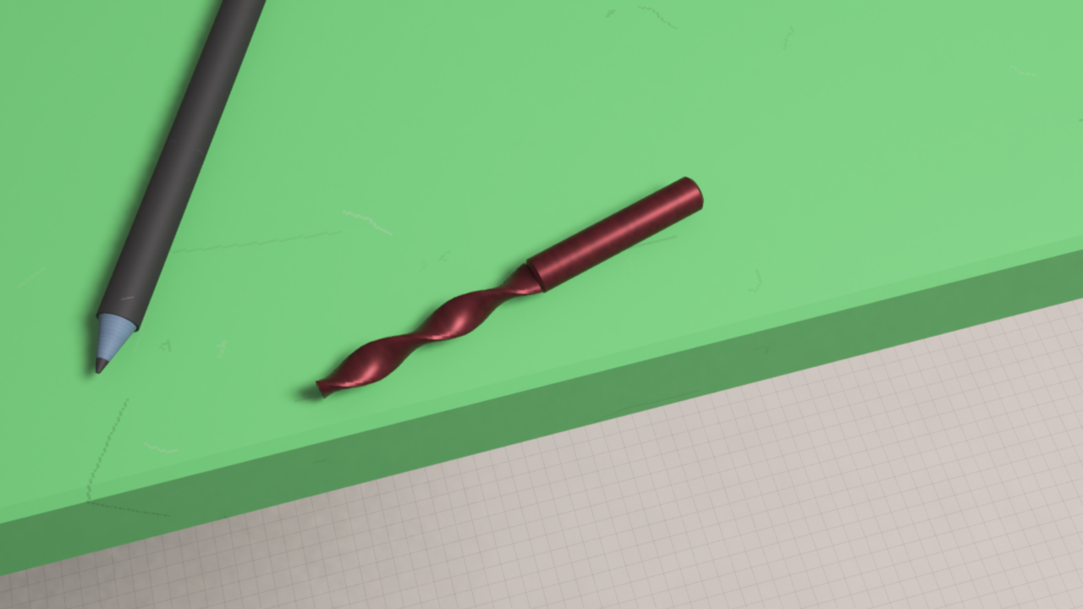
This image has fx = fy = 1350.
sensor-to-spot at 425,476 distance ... 106.1 centimeters
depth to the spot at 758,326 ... 24.5 centimeters
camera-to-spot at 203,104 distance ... 25.8 centimeters
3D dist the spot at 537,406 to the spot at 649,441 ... 82.9 centimeters
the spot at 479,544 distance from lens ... 103.6 centimeters
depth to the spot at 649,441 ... 106.9 centimeters
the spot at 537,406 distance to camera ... 25.0 centimeters
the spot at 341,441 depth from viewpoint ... 24.0 centimeters
